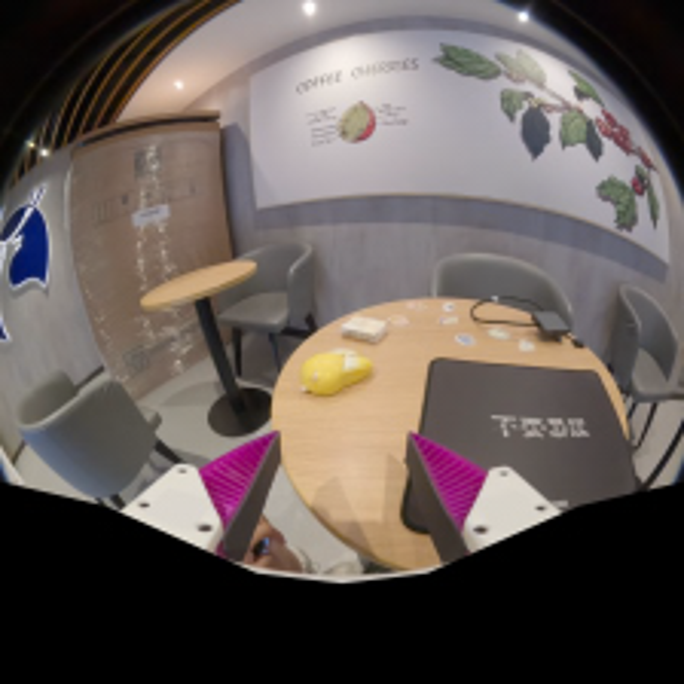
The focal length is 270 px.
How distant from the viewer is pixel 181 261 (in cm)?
157.3

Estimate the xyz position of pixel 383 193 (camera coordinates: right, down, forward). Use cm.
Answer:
(21.8, -79.0, 127.1)

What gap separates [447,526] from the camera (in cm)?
7.5

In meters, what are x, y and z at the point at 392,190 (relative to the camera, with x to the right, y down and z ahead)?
(0.264, -0.795, 1.240)

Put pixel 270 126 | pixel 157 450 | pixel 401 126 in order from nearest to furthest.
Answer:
pixel 157 450 < pixel 401 126 < pixel 270 126

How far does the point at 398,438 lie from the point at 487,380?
0.149m

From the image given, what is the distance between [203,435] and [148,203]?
149.9cm

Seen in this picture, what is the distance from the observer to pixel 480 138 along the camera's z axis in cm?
86.5

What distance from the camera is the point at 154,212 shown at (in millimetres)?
1256

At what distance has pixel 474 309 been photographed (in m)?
0.511

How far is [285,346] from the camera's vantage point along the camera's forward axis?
2.029 metres

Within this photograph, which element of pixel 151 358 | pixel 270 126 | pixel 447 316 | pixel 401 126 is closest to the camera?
pixel 447 316

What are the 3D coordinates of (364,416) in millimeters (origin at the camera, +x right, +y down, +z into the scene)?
(25, 83, 286)

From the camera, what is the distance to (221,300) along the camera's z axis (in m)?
1.657

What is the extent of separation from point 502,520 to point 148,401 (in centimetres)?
212.8

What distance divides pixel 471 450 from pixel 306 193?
1641 mm

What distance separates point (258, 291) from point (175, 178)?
1081 millimetres

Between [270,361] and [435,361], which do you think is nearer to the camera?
[435,361]

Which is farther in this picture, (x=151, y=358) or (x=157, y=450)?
(x=151, y=358)

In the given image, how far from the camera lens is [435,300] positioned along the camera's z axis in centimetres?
56.7

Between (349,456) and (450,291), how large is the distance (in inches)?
36.70

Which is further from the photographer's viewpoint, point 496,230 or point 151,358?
point 151,358

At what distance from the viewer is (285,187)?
1497 mm
